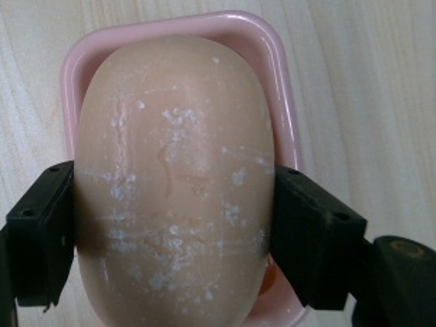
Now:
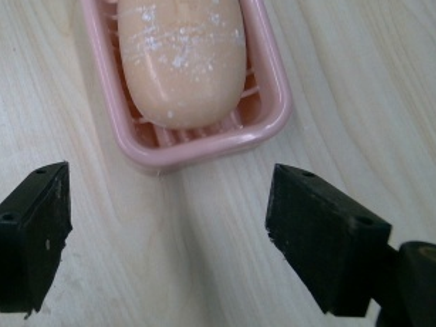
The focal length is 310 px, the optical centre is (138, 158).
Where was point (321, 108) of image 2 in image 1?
hidden
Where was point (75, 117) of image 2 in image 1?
hidden
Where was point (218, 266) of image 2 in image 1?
out of view
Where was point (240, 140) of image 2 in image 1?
out of view
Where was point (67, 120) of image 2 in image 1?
hidden
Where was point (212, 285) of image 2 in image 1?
out of view
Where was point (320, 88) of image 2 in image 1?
hidden
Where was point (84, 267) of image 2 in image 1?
out of view
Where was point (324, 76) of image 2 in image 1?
hidden
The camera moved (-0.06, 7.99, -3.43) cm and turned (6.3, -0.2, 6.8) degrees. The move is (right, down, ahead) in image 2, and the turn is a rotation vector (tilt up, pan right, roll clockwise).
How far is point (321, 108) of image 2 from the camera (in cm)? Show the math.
In image 1: hidden, so can't triangulate
Depth by eye ≈ 17.4 cm
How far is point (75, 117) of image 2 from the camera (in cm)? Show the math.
In image 1: hidden, so can't triangulate
Depth by eye ≈ 17.9 cm
